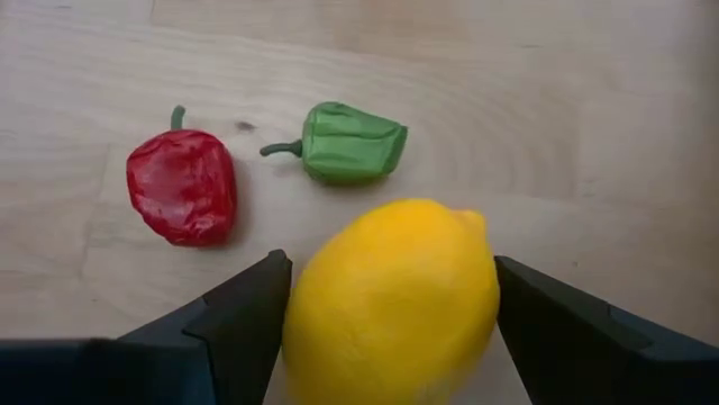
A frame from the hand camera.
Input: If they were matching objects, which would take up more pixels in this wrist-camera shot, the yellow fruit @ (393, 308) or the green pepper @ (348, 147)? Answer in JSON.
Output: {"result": "the yellow fruit"}
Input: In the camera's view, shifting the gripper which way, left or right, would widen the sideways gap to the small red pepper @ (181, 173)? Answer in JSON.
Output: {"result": "right"}
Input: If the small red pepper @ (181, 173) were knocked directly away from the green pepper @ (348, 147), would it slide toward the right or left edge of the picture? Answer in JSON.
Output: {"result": "left"}
